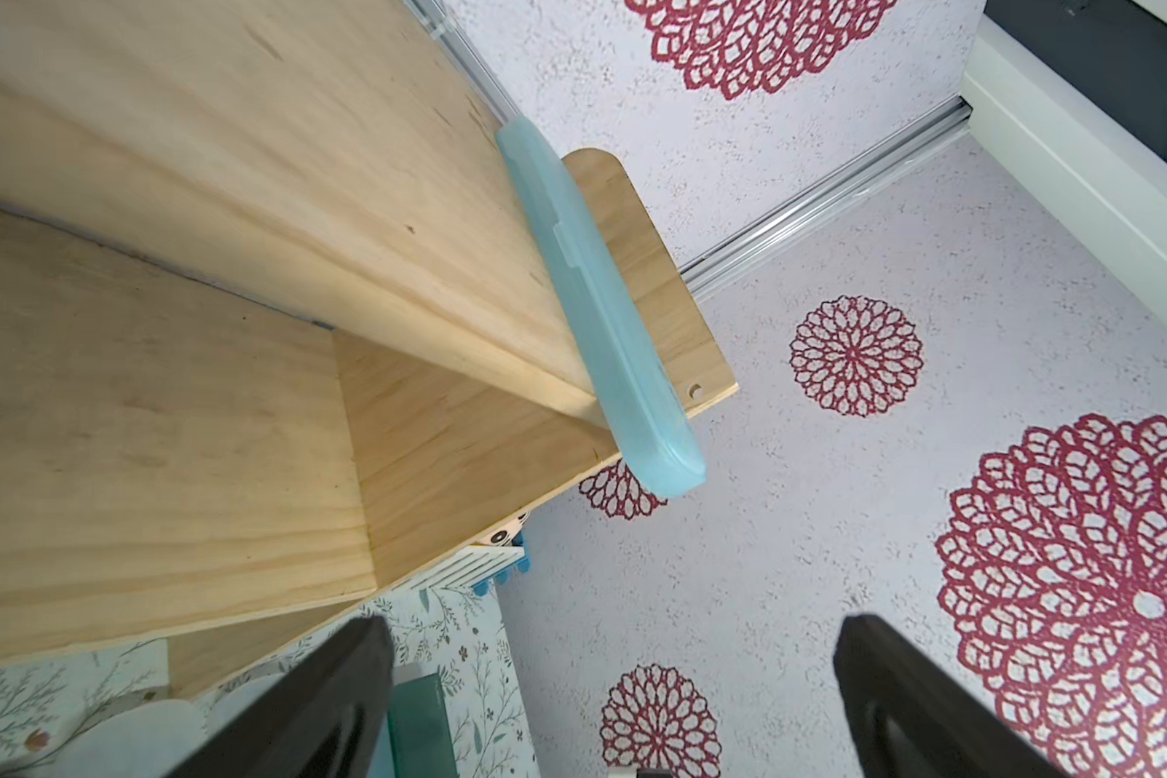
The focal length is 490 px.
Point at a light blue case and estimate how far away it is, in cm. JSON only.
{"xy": [644, 413], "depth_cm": 19.3}
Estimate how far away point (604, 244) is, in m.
0.311
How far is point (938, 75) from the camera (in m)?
0.642
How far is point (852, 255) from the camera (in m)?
0.736
